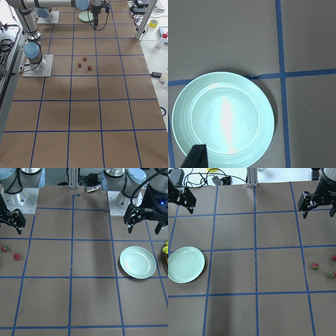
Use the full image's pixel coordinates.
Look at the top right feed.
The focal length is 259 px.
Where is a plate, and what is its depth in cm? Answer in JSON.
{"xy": [222, 120], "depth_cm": 51.3}
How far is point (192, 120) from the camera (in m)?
0.514
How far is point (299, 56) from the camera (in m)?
0.494
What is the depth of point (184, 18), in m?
0.495
